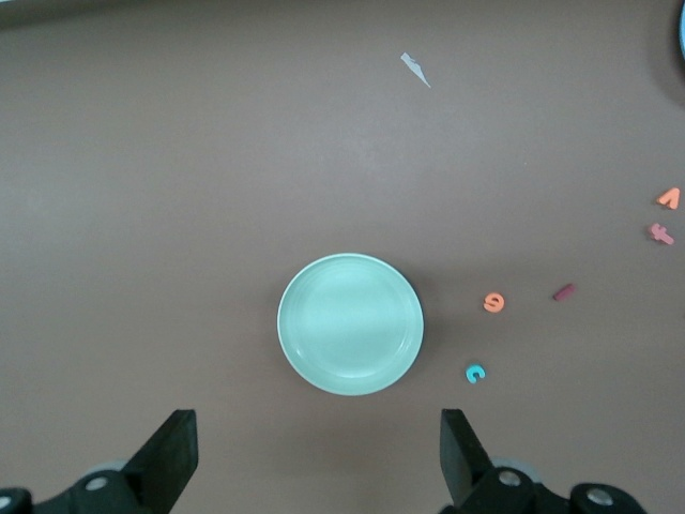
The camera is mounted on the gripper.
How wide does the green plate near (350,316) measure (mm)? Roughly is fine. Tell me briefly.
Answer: Something like 198 mm.
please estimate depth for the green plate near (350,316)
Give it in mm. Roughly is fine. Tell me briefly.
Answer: The green plate near (350,316) sits about 581 mm away.
